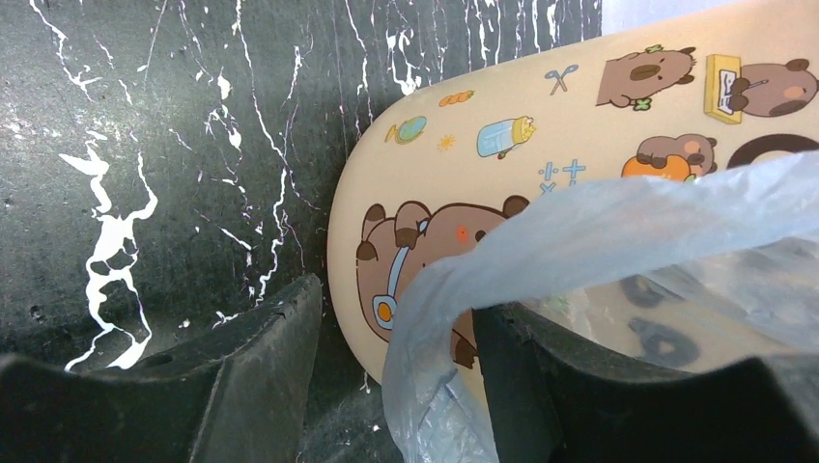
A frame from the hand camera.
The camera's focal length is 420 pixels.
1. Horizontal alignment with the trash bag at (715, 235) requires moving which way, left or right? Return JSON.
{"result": "right"}
